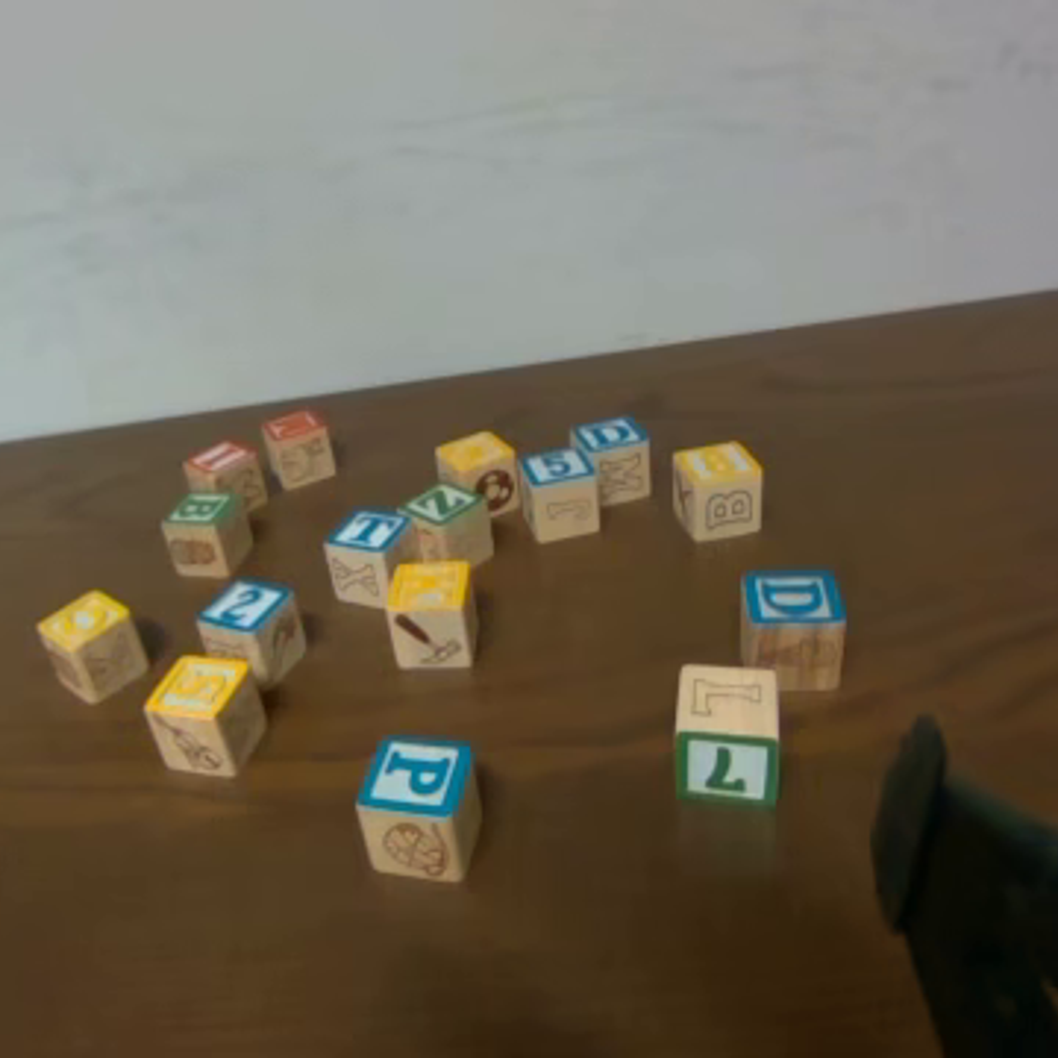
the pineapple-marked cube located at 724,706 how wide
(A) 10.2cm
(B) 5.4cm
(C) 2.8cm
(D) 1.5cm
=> C
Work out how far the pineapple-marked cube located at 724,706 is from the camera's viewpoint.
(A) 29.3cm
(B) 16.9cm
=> A
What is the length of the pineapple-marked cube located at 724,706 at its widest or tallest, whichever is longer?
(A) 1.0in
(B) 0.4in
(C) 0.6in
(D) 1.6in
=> D
